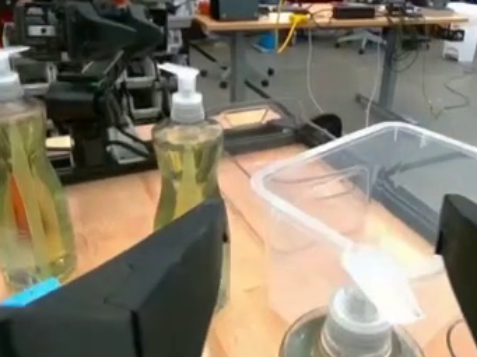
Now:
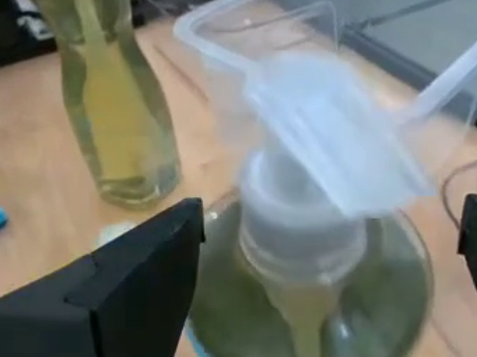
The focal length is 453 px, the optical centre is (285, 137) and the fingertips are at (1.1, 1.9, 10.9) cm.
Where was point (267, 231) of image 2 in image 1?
[340, 334]
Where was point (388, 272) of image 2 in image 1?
out of view
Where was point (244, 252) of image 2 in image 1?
[322, 344]
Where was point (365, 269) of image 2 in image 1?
out of view
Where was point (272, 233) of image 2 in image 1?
[342, 335]
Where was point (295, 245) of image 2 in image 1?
[355, 344]
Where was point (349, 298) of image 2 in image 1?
out of view
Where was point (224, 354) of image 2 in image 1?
out of view
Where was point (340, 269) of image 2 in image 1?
out of view
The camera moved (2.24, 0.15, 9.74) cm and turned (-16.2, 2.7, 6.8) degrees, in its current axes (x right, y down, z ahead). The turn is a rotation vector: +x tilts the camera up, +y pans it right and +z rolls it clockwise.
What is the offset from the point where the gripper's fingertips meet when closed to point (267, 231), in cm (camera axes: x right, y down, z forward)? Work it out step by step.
Same point in image 1: (340, 334)
Lens distortion: small
Without the rotation = (340, 334) rotated by (16.2, -2.7, -6.8) degrees = (329, 189)
Parallax in x = 329 - 267 = 62 px
Pixels from centre = 329 - 285 = 44 px
Depth = (focal length · move right - pixels from centre · move ahead) / parallax = (453 · 2.24 - 44 · 9.74) / 62 = (1014.72 - 428.56) / 62 = 586.16 / 62 = 9.5 cm
Right of the camera = (x - centre x) · depth / focal length = (267 - 285) · 9.5 / 453 = -0.4 cm
Down from the camera = (y - centre y) · depth / focal length = (231 - 137) · 9.5 / 453 = 2.0 cm
Offset = (right, down, depth) - fingertips = (-0.4, 2.0, 9.5) - (1.1, 1.9, 10.9) = (-1.5, 0.1, -1.4) cm
Between the fingers? yes
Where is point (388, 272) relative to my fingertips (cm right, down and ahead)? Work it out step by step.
Same point in image 1: out of view, so can't triangulate
Depth by eye ≈ 10.8 cm
Right of the camera = (x - centre x) · depth / focal length = (388 - 285) · 10.8 / 453 = 2.5 cm
Down from the camera = (y - centre y) · depth / focal length = (272 - 137) · 10.8 / 453 = 3.2 cm
Offset = (right, down, depth) - fingertips = (2.5, 3.2, 10.8) - (1.1, 1.9, 10.9) = (1.4, 1.3, -0.1) cm
Between the fingers? maybe
